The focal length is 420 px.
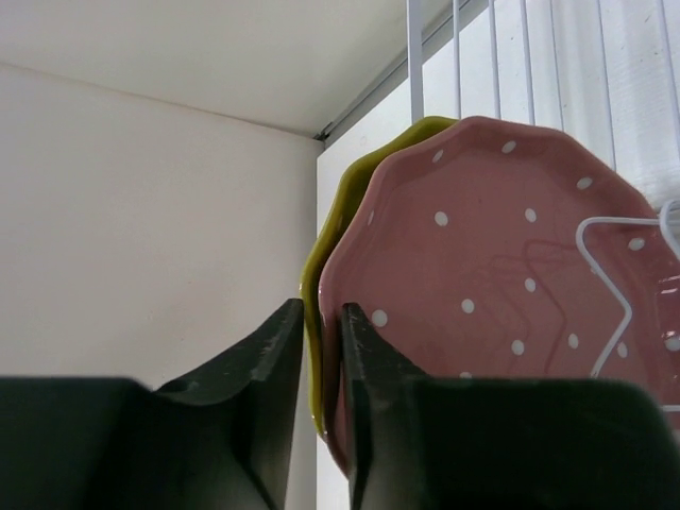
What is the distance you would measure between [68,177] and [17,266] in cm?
12.7

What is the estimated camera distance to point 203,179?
2.047ft

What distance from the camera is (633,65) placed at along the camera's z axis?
0.822ft

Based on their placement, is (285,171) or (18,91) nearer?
(18,91)

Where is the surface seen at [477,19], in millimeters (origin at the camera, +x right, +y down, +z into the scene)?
(130, -221, 376)

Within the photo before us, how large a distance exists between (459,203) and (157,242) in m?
0.50

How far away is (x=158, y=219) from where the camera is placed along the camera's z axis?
0.58m

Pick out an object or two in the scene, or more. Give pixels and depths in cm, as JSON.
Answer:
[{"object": "pink white-dotted scalloped bowl", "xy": [500, 288], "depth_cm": 17.9}, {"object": "lime-green bowl", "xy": [330, 227], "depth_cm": 15.9}]

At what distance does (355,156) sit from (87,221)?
1.195ft

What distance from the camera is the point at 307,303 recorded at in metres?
0.14

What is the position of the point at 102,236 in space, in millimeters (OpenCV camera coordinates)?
(-309, -33, 546)

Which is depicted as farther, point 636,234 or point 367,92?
point 367,92

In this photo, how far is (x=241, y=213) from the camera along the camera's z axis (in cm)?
64.4

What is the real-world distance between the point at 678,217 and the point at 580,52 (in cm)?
13.7

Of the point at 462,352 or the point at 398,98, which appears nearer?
the point at 462,352

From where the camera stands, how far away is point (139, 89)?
57.6 cm

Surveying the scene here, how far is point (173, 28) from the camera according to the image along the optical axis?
462 mm

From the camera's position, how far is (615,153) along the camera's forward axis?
255mm
